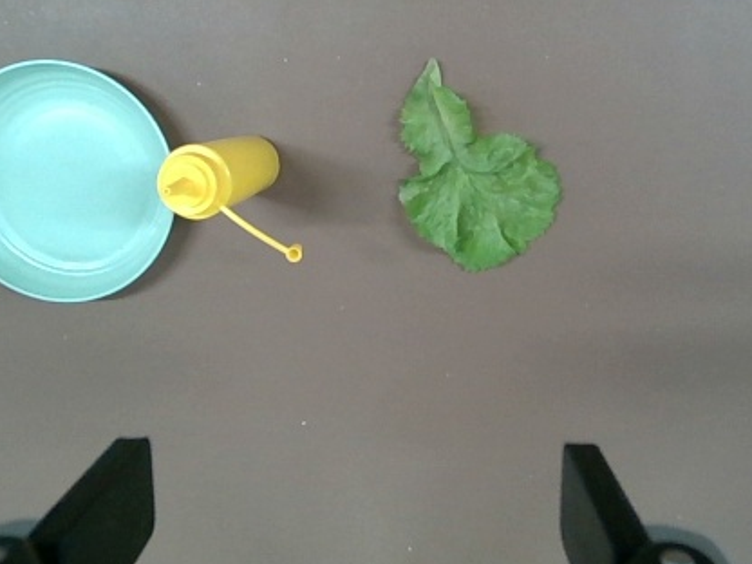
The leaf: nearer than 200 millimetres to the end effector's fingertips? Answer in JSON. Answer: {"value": false}
